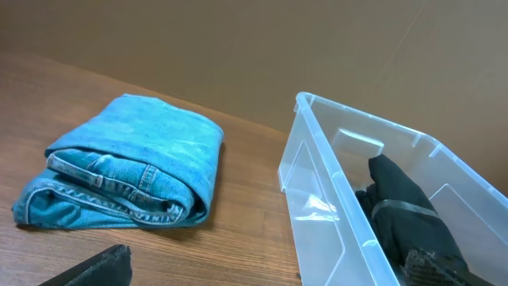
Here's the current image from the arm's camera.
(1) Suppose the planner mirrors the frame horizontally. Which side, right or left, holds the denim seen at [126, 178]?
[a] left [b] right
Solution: b
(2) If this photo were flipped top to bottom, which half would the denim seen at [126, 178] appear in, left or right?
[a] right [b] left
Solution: b
